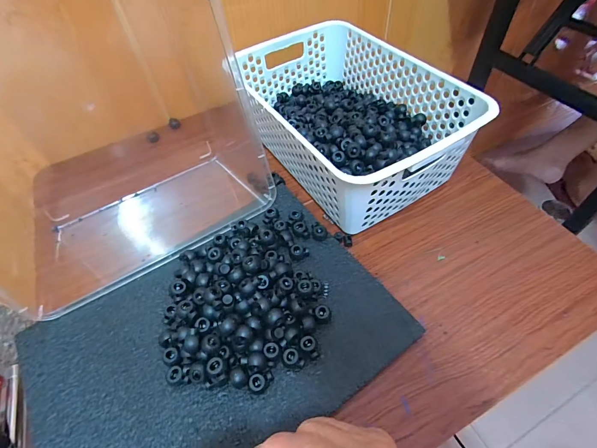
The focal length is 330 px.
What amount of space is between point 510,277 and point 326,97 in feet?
1.133

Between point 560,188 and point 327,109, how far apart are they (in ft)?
3.094

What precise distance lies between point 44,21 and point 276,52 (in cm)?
29.3

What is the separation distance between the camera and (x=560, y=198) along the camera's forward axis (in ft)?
3.307

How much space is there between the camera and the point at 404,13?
63.4 cm

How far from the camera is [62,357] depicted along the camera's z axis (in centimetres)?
32.6

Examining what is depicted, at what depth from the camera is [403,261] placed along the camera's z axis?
0.374 metres

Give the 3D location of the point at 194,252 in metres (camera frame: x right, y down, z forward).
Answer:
(-0.119, 0.033, 0.376)

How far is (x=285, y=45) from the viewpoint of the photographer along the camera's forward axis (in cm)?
48.8

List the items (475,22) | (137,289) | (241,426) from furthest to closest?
(475,22) → (137,289) → (241,426)

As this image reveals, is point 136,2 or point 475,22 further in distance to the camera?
point 475,22

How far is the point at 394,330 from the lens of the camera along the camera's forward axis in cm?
32.2

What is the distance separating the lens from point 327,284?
0.352 meters

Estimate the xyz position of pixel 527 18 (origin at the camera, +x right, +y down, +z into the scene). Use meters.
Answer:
(0.540, -0.484, 0.775)

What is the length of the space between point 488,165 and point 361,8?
0.631 meters

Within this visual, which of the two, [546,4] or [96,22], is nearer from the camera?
[96,22]

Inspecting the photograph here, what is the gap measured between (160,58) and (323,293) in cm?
42.7

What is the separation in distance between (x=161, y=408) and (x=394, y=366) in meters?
0.214

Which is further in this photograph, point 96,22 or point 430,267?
point 96,22

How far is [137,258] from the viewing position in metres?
0.476

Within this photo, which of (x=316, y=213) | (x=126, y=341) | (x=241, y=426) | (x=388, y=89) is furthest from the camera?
(x=388, y=89)

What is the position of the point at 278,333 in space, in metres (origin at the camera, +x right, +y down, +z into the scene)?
(-0.019, 0.102, 0.305)

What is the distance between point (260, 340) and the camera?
1.009 feet
